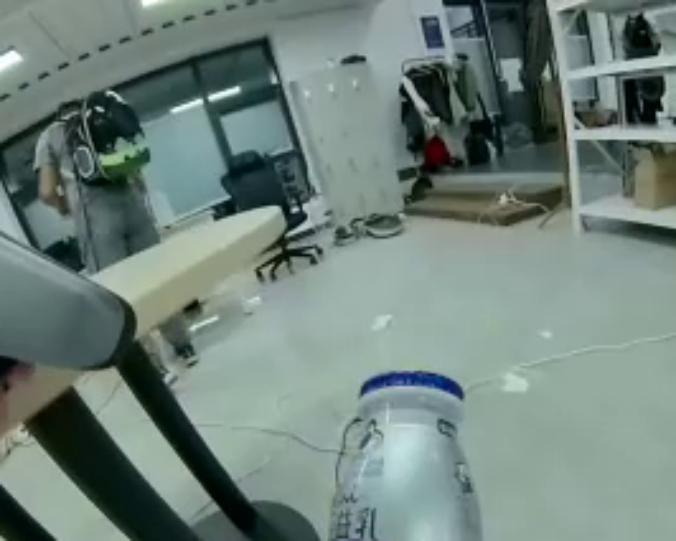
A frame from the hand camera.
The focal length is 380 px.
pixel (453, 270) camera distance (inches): 92.6
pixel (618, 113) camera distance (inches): 93.1
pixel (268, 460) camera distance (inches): 46.1
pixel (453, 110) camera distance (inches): 208.4
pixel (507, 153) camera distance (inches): 242.9
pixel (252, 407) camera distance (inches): 60.7
